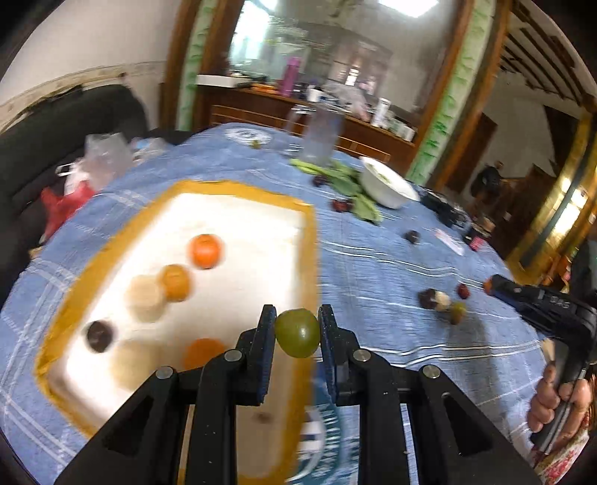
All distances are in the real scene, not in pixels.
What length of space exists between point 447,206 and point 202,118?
126.4 cm

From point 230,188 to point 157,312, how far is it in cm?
18.0

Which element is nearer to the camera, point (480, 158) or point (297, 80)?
point (297, 80)

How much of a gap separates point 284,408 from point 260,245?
181 mm

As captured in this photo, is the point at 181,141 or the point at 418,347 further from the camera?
the point at 181,141

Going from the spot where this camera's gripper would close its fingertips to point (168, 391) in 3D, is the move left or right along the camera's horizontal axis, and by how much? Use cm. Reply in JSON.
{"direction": "left", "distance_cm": 4.1}

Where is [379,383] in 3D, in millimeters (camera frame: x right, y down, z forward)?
(26, 42, 61)

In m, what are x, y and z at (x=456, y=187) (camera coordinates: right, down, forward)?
(3.442, -1.373, 3.958)

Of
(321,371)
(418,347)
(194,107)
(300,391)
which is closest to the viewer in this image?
(300,391)

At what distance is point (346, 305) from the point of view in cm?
23.7

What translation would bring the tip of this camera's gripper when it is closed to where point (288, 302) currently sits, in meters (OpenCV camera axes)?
(-0.008, 0.015, 0.089)

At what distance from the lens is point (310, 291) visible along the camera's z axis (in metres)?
0.191

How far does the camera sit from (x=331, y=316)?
107mm

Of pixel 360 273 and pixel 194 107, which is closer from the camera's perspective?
pixel 360 273

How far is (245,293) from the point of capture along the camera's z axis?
21.4cm

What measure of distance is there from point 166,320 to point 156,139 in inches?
37.07

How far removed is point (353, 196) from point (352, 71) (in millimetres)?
999

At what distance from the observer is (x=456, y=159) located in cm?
99.7

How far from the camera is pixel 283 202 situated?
28.3cm

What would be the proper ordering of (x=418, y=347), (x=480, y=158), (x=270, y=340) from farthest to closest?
1. (x=480, y=158)
2. (x=418, y=347)
3. (x=270, y=340)

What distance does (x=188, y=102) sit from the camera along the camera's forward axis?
111.4 cm

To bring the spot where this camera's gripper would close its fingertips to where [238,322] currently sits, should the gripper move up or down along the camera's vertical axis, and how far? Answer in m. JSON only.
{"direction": "down", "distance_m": 0.027}

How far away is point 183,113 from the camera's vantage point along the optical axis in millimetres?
1166

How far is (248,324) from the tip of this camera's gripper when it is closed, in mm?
80

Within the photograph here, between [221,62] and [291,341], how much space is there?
1466 millimetres

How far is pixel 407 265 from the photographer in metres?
0.327

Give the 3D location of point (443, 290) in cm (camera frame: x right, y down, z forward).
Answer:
(22.9, 6.1, 30.5)
